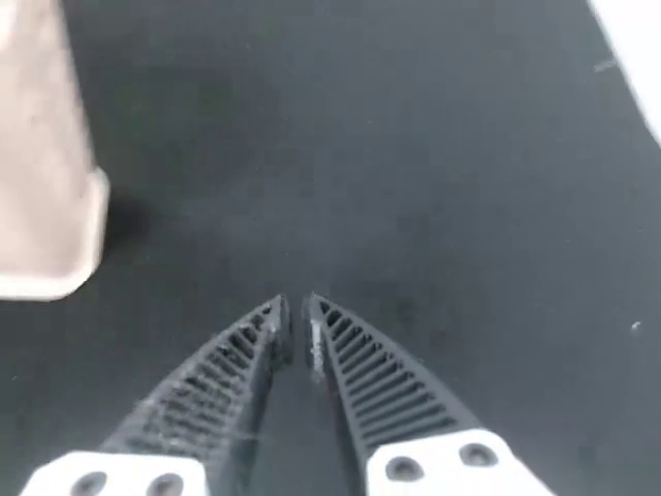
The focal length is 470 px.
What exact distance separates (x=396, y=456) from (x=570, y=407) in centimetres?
25.7

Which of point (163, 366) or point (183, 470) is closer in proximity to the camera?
point (183, 470)

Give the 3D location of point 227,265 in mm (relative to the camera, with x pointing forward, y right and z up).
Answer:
(257, -53, -13)

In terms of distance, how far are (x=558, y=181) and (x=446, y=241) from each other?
0.384ft

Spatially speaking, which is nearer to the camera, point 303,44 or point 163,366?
point 163,366

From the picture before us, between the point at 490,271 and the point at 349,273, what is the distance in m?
0.096

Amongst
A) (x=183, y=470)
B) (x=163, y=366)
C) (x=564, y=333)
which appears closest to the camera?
(x=183, y=470)

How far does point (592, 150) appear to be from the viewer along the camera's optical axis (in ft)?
1.242

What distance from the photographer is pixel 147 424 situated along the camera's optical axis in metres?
0.086

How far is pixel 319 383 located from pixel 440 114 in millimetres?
214

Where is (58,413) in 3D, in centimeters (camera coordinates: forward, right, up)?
(21.0, -11.9, -7.7)

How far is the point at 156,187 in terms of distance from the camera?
0.863 ft

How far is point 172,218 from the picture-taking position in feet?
0.849

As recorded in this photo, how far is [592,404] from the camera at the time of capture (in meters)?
0.289

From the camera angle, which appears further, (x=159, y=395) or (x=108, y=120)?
(x=108, y=120)

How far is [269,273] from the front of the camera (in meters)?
0.262

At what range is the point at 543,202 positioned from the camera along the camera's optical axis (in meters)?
0.341

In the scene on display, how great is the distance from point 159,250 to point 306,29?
0.198 m

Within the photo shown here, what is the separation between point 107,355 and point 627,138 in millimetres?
422

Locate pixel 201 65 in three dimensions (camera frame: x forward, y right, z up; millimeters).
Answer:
(304, -79, 113)

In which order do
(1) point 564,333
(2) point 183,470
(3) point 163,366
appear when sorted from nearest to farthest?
(2) point 183,470 → (3) point 163,366 → (1) point 564,333

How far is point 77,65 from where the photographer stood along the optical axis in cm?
27.8

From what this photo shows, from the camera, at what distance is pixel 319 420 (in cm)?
24.0
